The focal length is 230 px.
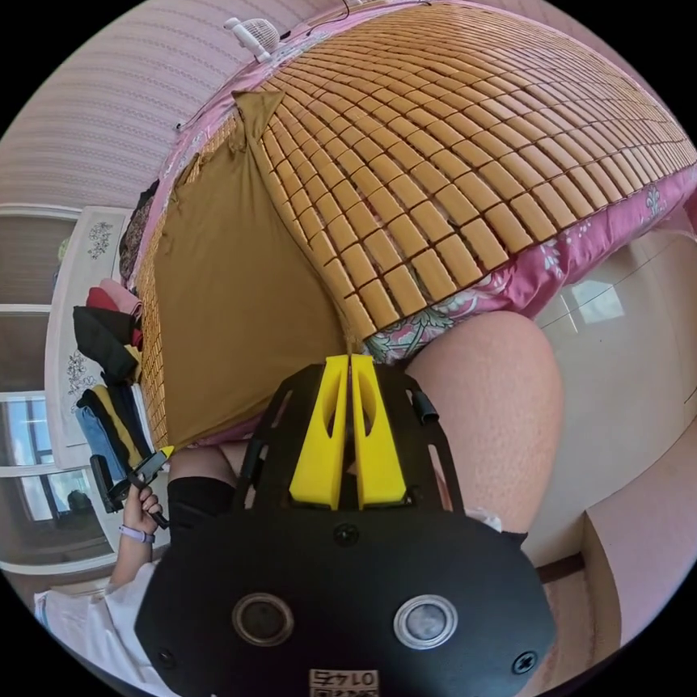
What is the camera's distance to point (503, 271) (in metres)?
0.150

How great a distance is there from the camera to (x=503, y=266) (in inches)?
5.65

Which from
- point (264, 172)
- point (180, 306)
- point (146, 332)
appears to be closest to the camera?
point (264, 172)

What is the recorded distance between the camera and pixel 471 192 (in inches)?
5.53

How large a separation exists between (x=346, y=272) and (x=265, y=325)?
0.112 metres

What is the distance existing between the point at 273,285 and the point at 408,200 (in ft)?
0.530

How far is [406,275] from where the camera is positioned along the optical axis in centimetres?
16.9

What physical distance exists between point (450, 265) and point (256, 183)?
30.1 cm

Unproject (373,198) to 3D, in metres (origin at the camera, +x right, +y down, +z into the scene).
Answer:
(0.023, -0.136, 0.181)

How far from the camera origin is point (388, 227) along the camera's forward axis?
17.5cm

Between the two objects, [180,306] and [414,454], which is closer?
[414,454]

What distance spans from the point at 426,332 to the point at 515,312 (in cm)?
8.5

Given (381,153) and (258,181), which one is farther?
(258,181)

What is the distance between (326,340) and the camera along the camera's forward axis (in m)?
0.206

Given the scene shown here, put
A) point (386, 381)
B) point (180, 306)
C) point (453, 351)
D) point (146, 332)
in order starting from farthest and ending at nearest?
point (146, 332) → point (180, 306) → point (453, 351) → point (386, 381)

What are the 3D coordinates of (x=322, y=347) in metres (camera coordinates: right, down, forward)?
(-0.024, -0.001, 0.209)

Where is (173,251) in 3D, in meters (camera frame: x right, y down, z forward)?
(-0.435, -0.246, 0.439)

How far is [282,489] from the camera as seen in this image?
5.6cm

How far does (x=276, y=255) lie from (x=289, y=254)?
22mm

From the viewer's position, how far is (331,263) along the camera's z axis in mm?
201

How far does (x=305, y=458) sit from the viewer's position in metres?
0.066

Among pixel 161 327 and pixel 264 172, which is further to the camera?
pixel 161 327

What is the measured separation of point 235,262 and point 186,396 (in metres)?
0.268
